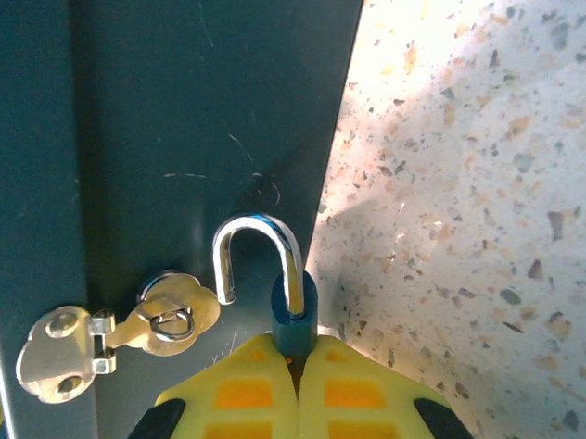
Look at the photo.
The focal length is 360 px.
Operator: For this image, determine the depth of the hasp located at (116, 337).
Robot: ~2.8 inches
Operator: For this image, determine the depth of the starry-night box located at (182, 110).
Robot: ~2.5 inches
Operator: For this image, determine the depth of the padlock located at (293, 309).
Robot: ~3.1 inches
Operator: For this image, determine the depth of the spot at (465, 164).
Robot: ~2.7 inches
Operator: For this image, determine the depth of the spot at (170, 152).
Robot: ~2.6 inches
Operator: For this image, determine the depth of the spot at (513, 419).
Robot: ~2.7 inches
